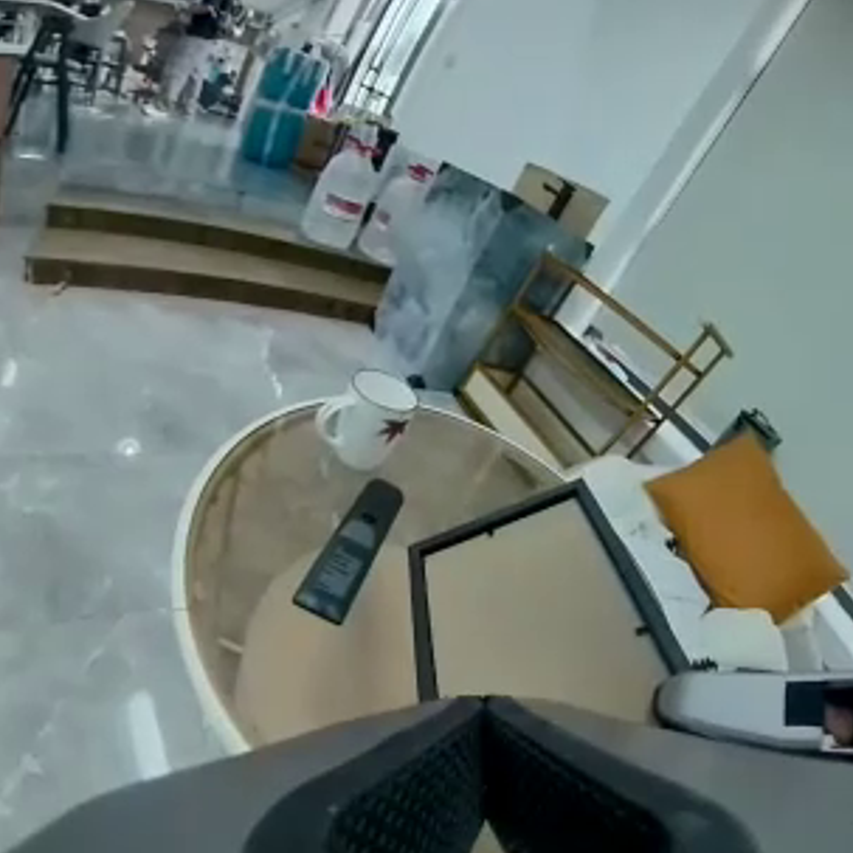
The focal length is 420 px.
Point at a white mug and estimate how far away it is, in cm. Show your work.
Location: (364, 423)
Opposite edges: (346, 394), (396, 444)
Size in the image = √((396 − 346)² + (444 − 394)²) = 71 px
True size ≈ 7.4 cm
Depth = focal length × true size / size in the image = 420 × 7.4 / 71 = 43.8 cm
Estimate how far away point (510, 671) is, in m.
0.242
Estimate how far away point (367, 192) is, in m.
1.827
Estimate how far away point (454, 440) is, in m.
0.696
